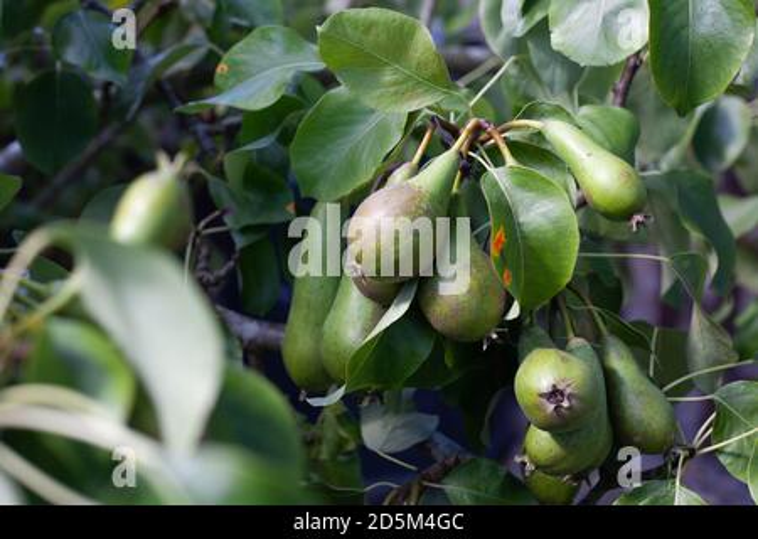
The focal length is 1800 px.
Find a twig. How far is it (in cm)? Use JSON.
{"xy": [253, 330], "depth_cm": 89.3}
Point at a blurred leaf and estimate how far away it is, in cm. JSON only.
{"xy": [154, 327], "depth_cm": 48.8}
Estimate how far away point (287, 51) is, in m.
0.830
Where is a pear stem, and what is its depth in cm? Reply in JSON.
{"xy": [590, 309], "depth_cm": 76.6}
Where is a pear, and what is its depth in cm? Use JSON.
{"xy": [309, 322], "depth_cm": 77.2}
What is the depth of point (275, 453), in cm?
53.9
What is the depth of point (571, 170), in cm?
72.5
